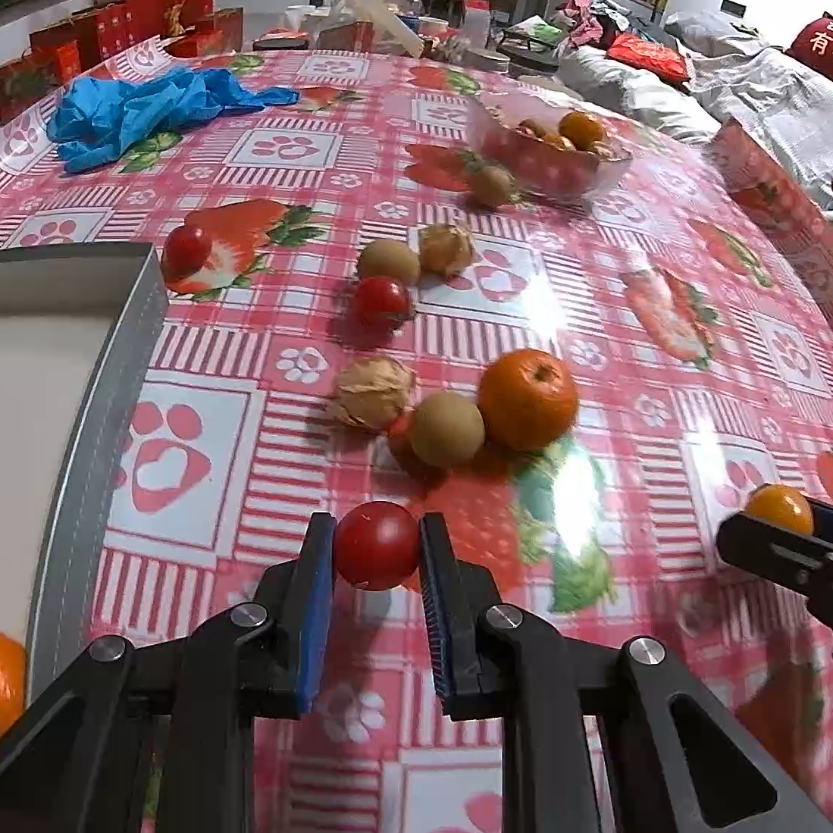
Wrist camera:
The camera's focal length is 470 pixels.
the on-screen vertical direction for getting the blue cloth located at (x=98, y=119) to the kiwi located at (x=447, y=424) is down
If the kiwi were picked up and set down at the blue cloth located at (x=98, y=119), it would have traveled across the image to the left.
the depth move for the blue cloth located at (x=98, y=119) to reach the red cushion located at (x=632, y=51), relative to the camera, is farther
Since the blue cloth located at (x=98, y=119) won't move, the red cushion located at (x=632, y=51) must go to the left in the image to meet it.
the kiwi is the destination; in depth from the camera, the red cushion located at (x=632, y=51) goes closer
